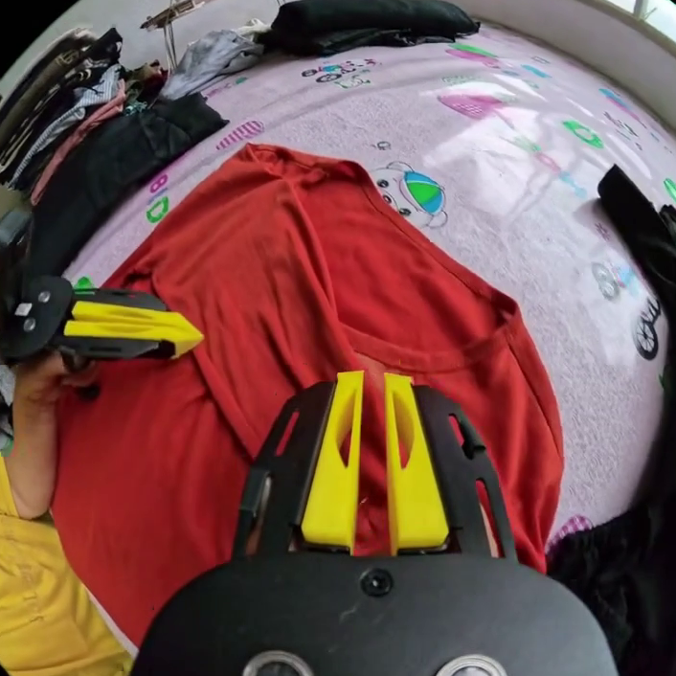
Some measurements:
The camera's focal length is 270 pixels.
Which one is more distant from the lens: the spot at pixel (389, 234) or the spot at pixel (225, 514)?
spot at pixel (389, 234)
Can you tell how far the spot at pixel (562, 244) is from the camera in cm? Leave out the unit.
24.9
Tell me how far into the scene the spot at pixel (233, 479) sits, measured from the camera. In cm, please. Leave out the unit.
22.0
Can you tell if the spot at pixel (539, 313) is closer to the camera than the spot at pixel (155, 263)? (yes/no)
Yes.
How much is the distance from the spot at pixel (233, 479) to the spot at pixel (389, 234) in cm? Leave out the unit.
29.3
What is the distance between the camera and the spot at pixel (530, 515) in cm? Leave out the unit.
15.4
